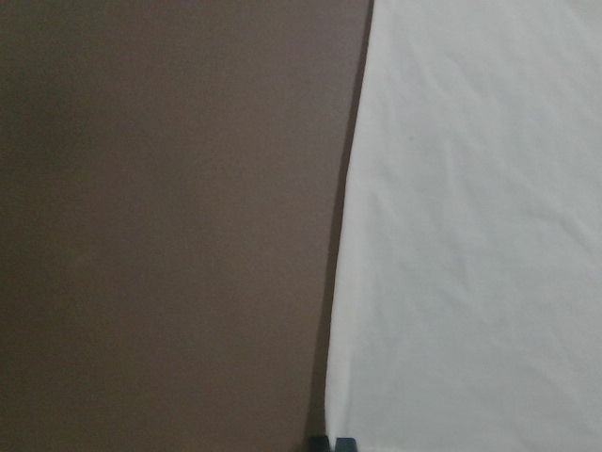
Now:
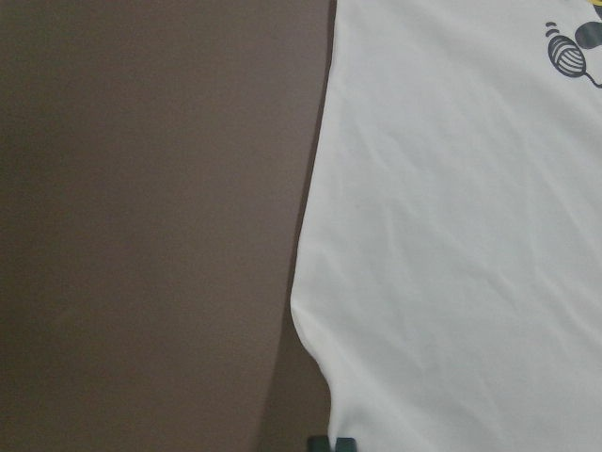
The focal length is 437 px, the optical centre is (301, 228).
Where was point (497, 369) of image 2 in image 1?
[571, 325]
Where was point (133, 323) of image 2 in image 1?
[159, 268]
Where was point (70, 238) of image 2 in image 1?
[84, 171]
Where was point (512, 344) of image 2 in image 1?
[588, 296]
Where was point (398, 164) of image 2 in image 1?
[458, 90]
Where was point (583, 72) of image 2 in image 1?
out of view
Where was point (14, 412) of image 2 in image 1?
[28, 368]
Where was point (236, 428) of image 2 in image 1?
[279, 387]
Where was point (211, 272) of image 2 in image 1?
[246, 212]
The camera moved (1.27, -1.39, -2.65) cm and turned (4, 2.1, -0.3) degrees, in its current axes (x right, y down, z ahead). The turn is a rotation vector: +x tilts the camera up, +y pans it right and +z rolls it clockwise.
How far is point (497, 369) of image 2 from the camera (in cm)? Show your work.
Match in image 1: (571, 325)
Lens distortion: small
With the camera's turn undone = (571, 325) rotated by (-4, -2.1, 0.3) degrees = (553, 356)
Parallax in x = 553 − 497 = 56 px
Pixels from centre = 553 − 301 = 252 px
Depth = (focal length × move right − pixels from centre × move ahead) ÷ parallax = (437 × 1.27 − 252 × (-2.65)) ÷ 56 = (554.99 − (-667.8)) ÷ 56 = 1222.79 ÷ 56 = 21.8 cm
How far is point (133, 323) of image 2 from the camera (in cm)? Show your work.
Match in image 1: (159, 268)
Lens distortion: small
With the camera's turn undone = (159, 268) rotated by (-4, -2.1, 0.3) degrees = (139, 299)
Parallax in y = 299 − 323 = -24 px
Pixels from centre = 299 − 228 = 71 px
Depth = (focal length × move down − pixels from centre × move ahead) ÷ parallax = (437 × (-1.39) − 71 × (-2.65)) ÷ (-24) = (-607.43 − (-188.15)) ÷ (-24) = -419.28 ÷ (-24) = 17.5 cm
